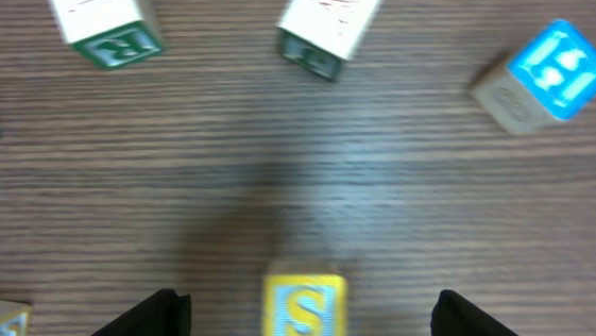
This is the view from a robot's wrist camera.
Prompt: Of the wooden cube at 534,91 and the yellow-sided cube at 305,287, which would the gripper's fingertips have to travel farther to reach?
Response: The wooden cube.

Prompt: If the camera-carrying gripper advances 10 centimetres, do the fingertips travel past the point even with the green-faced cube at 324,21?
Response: Yes.

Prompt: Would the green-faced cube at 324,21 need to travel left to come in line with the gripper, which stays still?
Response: Yes.

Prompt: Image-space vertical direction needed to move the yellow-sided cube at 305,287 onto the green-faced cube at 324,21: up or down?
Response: Up.

